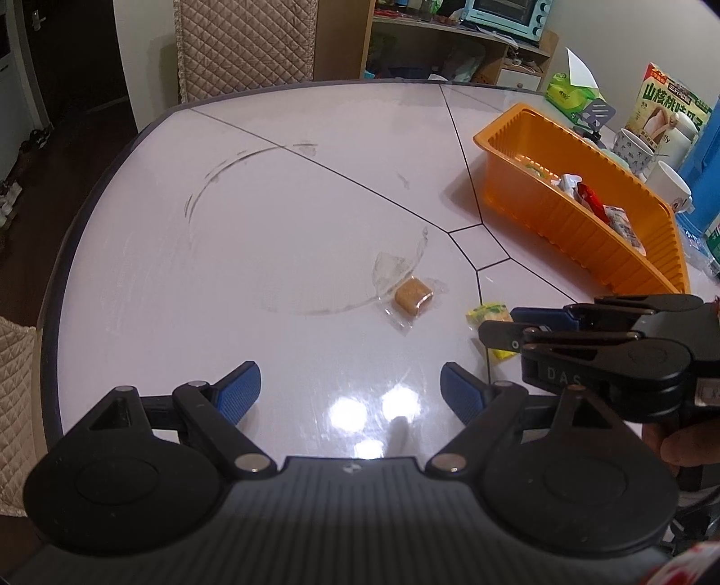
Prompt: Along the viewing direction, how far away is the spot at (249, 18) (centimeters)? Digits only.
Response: 72.6

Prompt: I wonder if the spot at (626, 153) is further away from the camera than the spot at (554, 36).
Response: nope

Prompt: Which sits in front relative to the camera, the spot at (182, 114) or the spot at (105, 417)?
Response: spot at (105, 417)

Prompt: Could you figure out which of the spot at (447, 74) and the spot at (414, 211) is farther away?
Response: spot at (447, 74)

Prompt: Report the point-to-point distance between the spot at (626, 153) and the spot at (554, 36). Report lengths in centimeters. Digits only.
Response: 99.8

